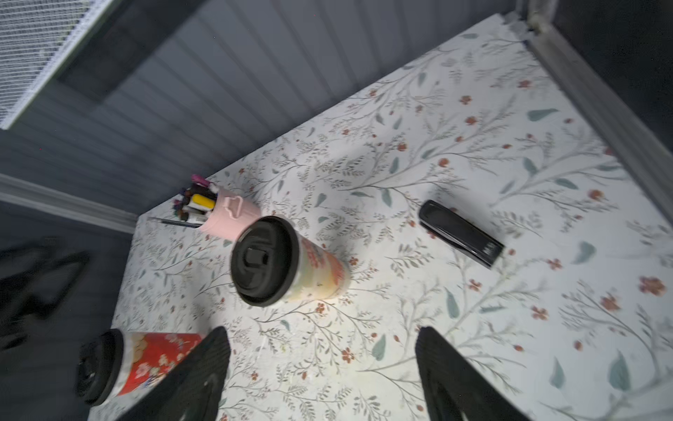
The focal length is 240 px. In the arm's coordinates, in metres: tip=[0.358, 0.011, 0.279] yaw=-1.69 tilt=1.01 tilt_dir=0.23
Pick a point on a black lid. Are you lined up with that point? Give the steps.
Black lid: at (265, 255)
Where the gripper would land if lowered vertically: (424, 335)
Error right in the picture ≈ -0.115 m
Error up in the picture ≈ 0.067 m
Picture right, in the arm's axes = (cos(yaw), sin(yaw)) = (cos(-1.69), sin(-1.69)) = (-0.119, -0.993)
Picture up, in the arm's axes = (-sin(yaw), cos(yaw)) = (0.993, -0.119)
Move = error right × picture right + error up × picture up = -0.115 × (-0.119, -0.993) + 0.067 × (0.993, -0.119) = (0.080, 0.106) m
Goal = tip + move = (0.358, 0.011) + (0.080, 0.106) = (0.438, 0.117) m
Distance to move = √(0.080² + 0.106²) = 0.133 m
Lined up (within 0.02 m)? 0.133 ≥ 0.02, so no
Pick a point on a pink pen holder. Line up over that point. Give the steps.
Pink pen holder: at (235, 214)
Where the gripper would land if lowered vertically: (424, 335)
Error right in the picture ≈ -0.313 m
Error up in the picture ≈ 0.196 m
Picture right, in the arm's axes = (cos(yaw), sin(yaw)) = (cos(-1.69), sin(-1.69)) = (-0.119, -0.993)
Picture up, in the arm's axes = (-sin(yaw), cos(yaw)) = (0.993, -0.119)
Move = error right × picture right + error up × picture up = -0.313 × (-0.119, -0.993) + 0.196 × (0.993, -0.119) = (0.232, 0.287) m
Goal = tip + move = (0.358, 0.011) + (0.232, 0.287) = (0.590, 0.298) m
Distance to move = √(0.232² + 0.287²) = 0.369 m
Lined up before moving (within 0.02 m)? 0.369 ≥ 0.02, so no
